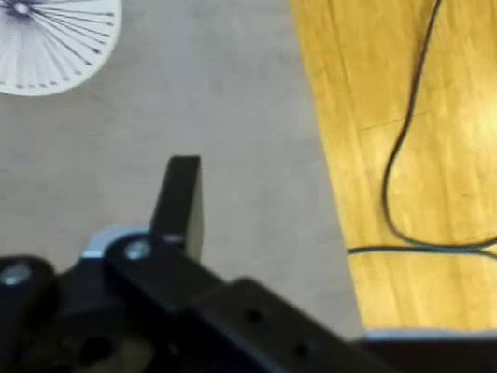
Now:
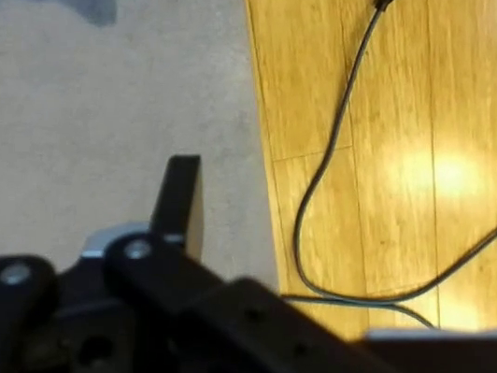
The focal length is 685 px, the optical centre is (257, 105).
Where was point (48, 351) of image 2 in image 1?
on the gripper
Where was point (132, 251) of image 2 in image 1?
on the gripper
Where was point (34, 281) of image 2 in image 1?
on the gripper
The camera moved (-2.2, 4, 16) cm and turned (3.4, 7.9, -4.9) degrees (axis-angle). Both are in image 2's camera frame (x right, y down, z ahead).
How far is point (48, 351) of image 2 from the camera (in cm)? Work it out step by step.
In image 1: it moves with the camera, so can't triangulate
Depth ~ 10.9 cm
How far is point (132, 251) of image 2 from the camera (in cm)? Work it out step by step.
In image 1: it moves with the camera, so can't triangulate
Depth ~ 11.4 cm
